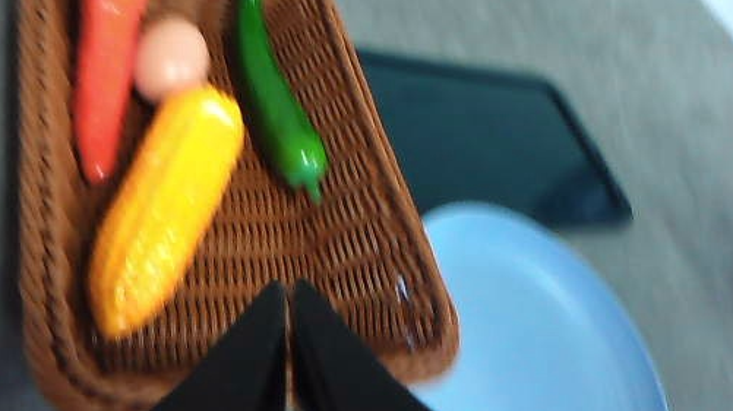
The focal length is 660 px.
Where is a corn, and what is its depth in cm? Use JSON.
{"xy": [158, 217], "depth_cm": 29.3}
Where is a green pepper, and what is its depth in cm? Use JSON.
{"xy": [286, 136], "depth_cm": 37.9}
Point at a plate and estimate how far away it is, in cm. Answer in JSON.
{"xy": [552, 386], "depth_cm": 41.2}
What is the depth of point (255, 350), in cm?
9.4
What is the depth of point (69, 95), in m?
0.345
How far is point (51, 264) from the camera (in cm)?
25.0
